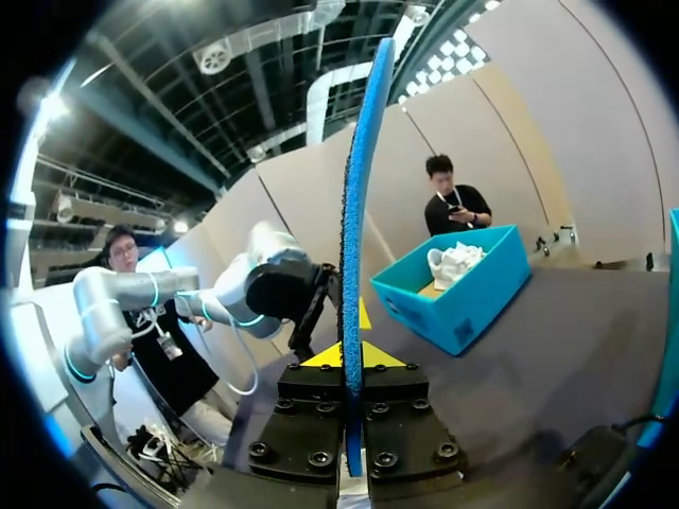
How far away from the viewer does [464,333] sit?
1.259 feet

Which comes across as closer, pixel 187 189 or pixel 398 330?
pixel 398 330

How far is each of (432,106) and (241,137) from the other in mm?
4997

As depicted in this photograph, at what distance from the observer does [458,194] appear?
1.480 meters

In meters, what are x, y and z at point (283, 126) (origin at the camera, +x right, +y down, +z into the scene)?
(-1.804, -3.420, 4.762)

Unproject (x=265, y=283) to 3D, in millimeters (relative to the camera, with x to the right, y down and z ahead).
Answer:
(-112, 29, 266)

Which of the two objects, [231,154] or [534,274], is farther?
[231,154]

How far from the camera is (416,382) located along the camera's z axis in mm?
72

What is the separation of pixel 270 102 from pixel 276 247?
5.281 meters

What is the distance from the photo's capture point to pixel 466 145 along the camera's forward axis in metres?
1.642

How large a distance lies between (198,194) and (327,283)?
6.669 metres

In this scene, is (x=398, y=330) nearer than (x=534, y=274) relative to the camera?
No

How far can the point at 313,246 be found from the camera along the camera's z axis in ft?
5.499

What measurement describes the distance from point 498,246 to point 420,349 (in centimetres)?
28.9

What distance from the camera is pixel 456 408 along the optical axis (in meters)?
0.270

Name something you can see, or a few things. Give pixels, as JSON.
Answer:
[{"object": "insole", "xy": [357, 212]}]

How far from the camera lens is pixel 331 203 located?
1760 millimetres

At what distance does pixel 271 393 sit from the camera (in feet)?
1.971
